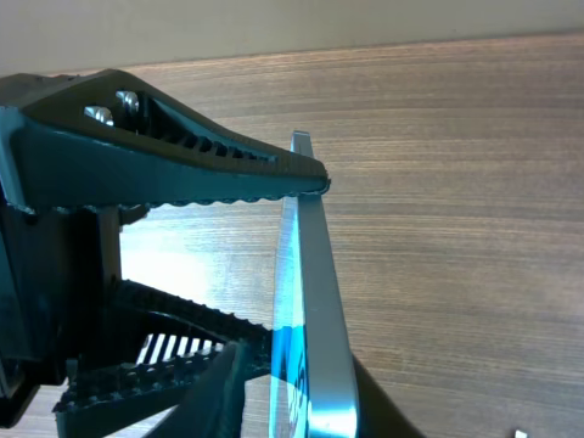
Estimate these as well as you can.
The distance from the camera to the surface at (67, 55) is 58.3cm.
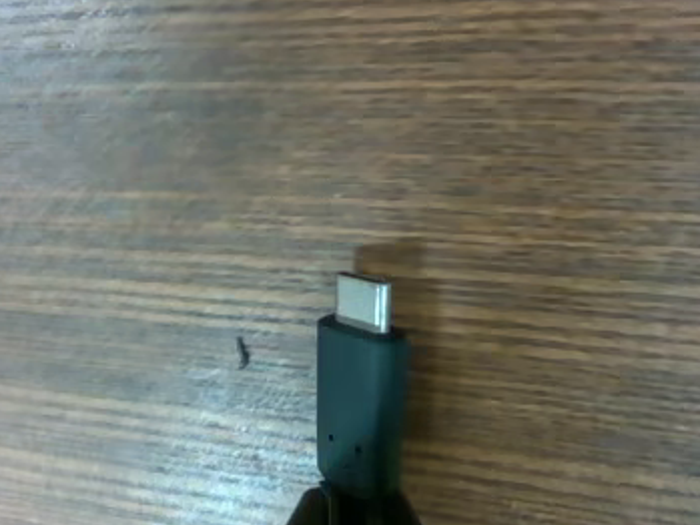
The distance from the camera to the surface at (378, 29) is 8.0cm.
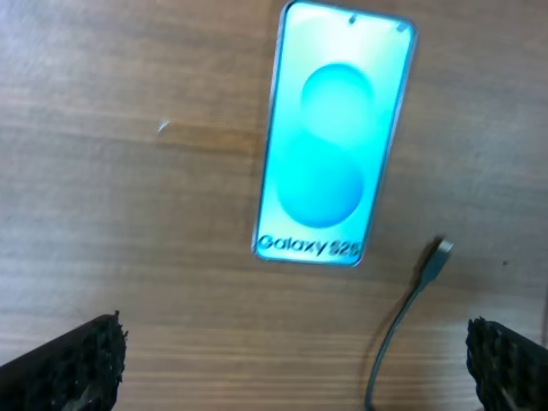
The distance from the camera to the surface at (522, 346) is 7.4cm.
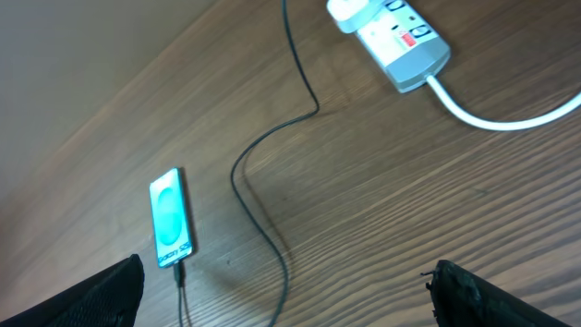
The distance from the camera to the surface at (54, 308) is 6.2cm.
